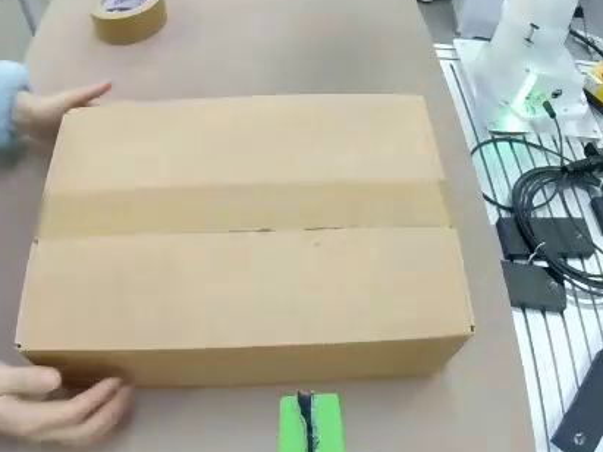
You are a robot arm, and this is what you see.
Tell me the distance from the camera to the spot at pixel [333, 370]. Approx. 17.0 inches
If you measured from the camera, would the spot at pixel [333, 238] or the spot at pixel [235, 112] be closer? The spot at pixel [333, 238]
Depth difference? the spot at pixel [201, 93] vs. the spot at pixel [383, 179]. Approx. 7.7 inches
